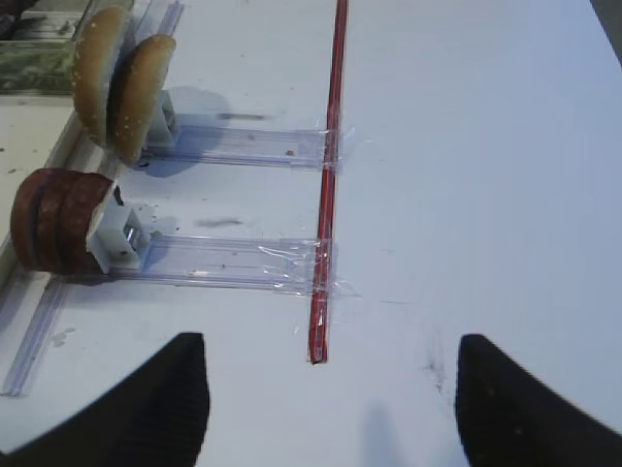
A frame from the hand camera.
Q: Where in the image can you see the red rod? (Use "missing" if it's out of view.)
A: 330,176
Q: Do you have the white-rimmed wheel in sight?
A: no
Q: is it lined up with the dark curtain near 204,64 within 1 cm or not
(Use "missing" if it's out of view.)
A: missing
